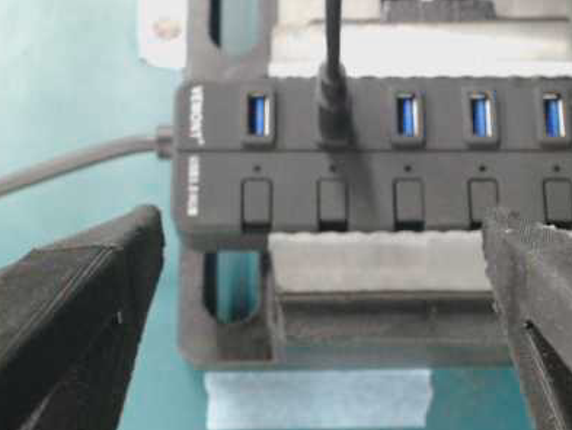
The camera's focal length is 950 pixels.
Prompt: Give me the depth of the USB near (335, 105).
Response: 0.243 m

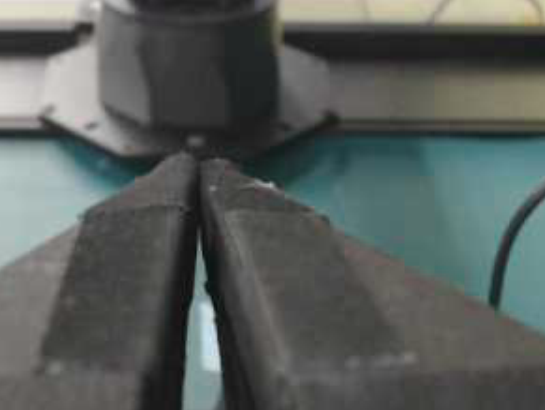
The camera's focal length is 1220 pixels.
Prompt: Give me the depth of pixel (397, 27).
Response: 0.906 m

